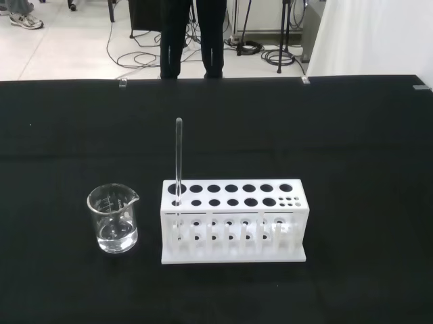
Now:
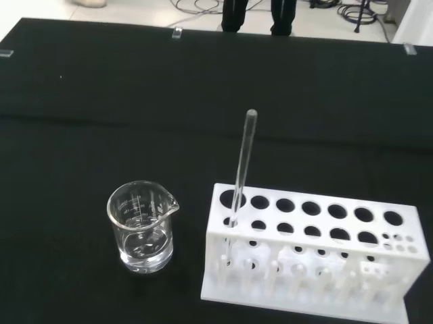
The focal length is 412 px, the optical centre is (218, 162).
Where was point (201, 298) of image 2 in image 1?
[162, 262]
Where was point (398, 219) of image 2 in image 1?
[289, 188]
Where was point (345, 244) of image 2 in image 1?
[254, 206]
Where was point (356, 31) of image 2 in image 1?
[279, 71]
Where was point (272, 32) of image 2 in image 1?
[205, 76]
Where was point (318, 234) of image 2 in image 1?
[237, 203]
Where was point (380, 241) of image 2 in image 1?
[277, 202]
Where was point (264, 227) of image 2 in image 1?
[199, 203]
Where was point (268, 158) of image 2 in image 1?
[203, 167]
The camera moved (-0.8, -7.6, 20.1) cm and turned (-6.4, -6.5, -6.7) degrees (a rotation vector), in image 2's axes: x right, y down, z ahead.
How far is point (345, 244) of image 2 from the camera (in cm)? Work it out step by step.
Same point in image 1: (254, 206)
Lens distortion: small
Corrected for the turn = (254, 206) rotated by (6.4, 6.5, 6.7) degrees = (299, 167)
Parallax in y = 167 - 244 = -77 px
Pixels from centre = 167 - 162 = 5 px
Depth = (focal length · move down - pixels from centre · move ahead) / parallax = (412 · (-7.6) - 5 · 20.1) / (-77) = (-3131.2 - 100.5) / (-77) = -3231.7 / (-77) = 42.0 cm
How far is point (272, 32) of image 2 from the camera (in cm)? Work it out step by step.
Same point in image 1: (205, 76)
Lens distortion: small
Corrected for the turn = (205, 76) rotated by (6.4, 6.5, 6.7) degrees = (265, 28)
Parallax in x = 265 - 272 = -7 px, too small to triangulate
Depth ≈ 216.6 cm
